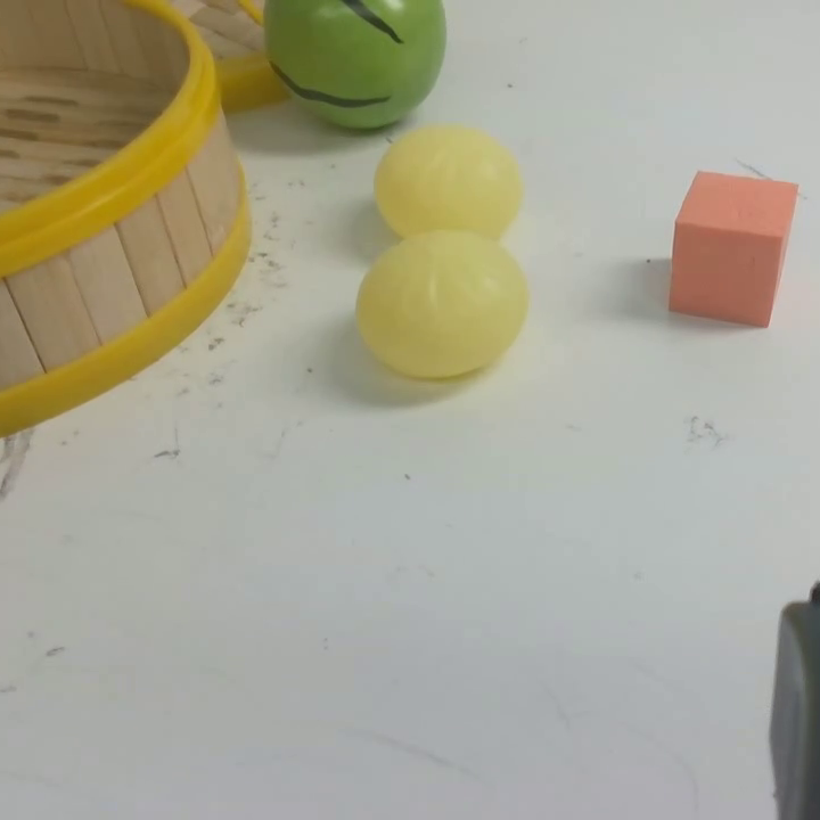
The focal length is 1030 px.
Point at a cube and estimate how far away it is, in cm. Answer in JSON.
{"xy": [730, 237], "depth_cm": 33.4}
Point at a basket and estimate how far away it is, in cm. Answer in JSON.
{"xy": [11, 226], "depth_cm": 29.3}
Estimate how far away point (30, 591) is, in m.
0.285
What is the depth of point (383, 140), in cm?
46.0
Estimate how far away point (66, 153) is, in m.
0.402
